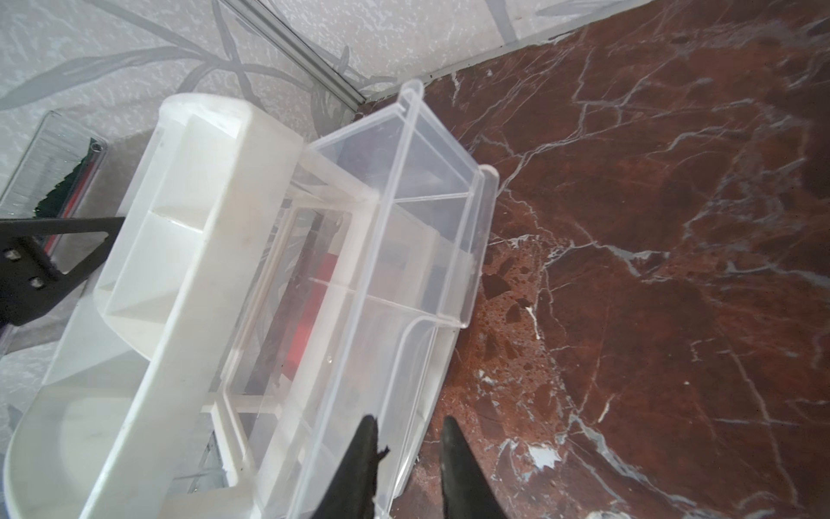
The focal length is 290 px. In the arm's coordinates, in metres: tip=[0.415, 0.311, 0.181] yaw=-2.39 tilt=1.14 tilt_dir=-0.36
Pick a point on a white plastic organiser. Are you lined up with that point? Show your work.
White plastic organiser: pixel (165, 429)
Spot straight below the gripper: (574, 429)
Gap right in the image ≈ -0.125 m
Gap up in the image ≈ -0.002 m
Image right, in the arm's axes = (cos(yaw), sin(yaw)) = (cos(-2.39), sin(-2.39)) = (-0.731, -0.683)
Image up, in the arm's axes = (-sin(yaw), cos(yaw)) = (0.683, -0.731)
Move = gap right · image right + gap up · image up = -0.125 · (-0.731, -0.683) + (-0.002) · (0.683, -0.731) = (0.090, 0.087) m
New position = tip + move = (0.415, 0.311) + (0.090, 0.087) = (0.505, 0.398) m
Length of the move = √(0.090² + 0.087²) = 0.125 m
Lined up (within 0.02 m)? 0.125 ≥ 0.02, so no
